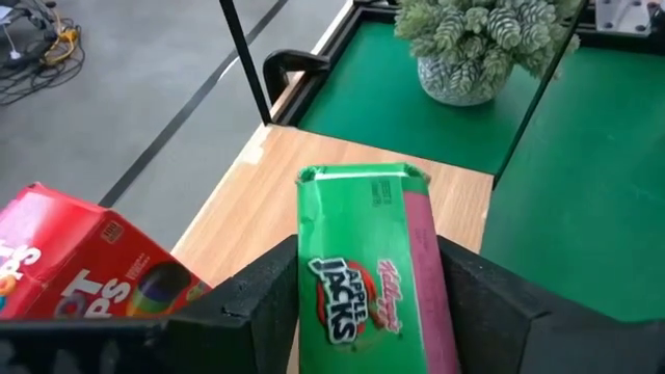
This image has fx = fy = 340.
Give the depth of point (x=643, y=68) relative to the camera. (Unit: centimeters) Around 35.7 centimeters.
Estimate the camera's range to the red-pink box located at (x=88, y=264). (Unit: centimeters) About 11.5 centimeters.
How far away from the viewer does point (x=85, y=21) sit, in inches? Point (x=85, y=21) sits about 94.2 inches away.
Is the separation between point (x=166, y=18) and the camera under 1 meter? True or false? False.
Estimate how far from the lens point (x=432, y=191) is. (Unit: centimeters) Roughly 24.7 centimeters from the viewpoint.
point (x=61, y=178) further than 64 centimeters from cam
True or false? True.
